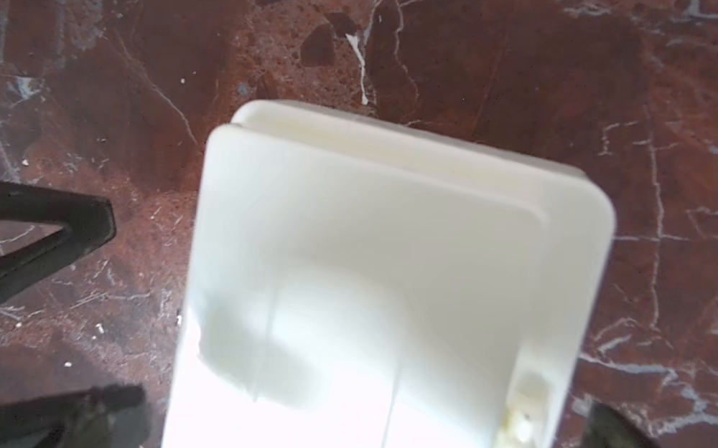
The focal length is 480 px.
Distance to pixel (x=654, y=438) exceeds distance to pixel (x=273, y=216) by how much? Answer in inches.
Around 3.9 in

Please give distance of pixel (x=683, y=232) from pixel (x=654, y=438). Answer in inches.
Around 3.0 in

Estimate the real-world distance between pixel (x=517, y=127) and pixel (x=362, y=30). Answer in inches.
Around 2.8 in

Could you estimate how far pixel (x=683, y=232) is from the camera? Answer in inches.
Around 7.3 in

In this picture, how far from the camera is pixel (x=362, y=30)? Answer in inches.
Around 7.3 in

What is the true 3D distance from pixel (x=476, y=189) to pixel (x=640, y=316)? Answer in inches.
Around 5.2 in

Which is further into the scene, pixel (x=476, y=189) or pixel (x=640, y=316)?
Pixel (x=640, y=316)

